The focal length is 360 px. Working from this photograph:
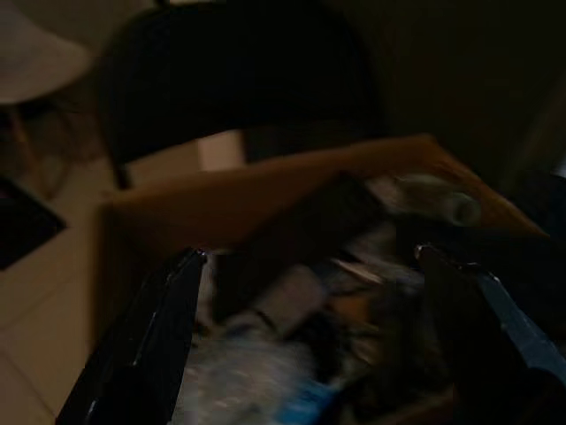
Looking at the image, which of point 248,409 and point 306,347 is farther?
point 306,347

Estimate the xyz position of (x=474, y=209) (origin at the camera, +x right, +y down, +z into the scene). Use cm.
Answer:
(18.8, -0.1, 36.9)

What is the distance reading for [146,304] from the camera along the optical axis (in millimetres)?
77

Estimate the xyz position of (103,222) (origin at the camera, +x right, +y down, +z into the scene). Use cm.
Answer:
(-21.0, 1.3, 41.3)

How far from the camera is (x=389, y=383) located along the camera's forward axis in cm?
30.5

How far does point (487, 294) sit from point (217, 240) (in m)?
0.46

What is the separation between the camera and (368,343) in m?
0.34

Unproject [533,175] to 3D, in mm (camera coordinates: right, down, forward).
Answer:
(375, -53, 558)

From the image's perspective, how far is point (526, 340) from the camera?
0.224 ft

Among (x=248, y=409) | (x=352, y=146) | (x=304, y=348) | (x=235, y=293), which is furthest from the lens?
(x=352, y=146)

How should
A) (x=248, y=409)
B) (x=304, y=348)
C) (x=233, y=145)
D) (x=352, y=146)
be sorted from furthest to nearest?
(x=233, y=145), (x=352, y=146), (x=304, y=348), (x=248, y=409)

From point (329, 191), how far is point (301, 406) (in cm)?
24.6

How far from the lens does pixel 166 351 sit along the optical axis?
0.08m

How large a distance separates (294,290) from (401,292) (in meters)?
0.11

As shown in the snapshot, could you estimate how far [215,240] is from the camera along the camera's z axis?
51.7 cm

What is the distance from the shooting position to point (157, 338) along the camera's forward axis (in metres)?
0.07

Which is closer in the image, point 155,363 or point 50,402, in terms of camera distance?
point 155,363

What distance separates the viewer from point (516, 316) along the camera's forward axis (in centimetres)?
7.3

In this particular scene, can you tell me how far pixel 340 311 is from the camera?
0.37 metres

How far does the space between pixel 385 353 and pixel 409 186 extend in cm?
22.3

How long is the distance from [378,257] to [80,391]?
0.34 meters

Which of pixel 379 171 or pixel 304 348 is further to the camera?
pixel 379 171

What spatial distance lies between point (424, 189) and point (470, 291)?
391 millimetres
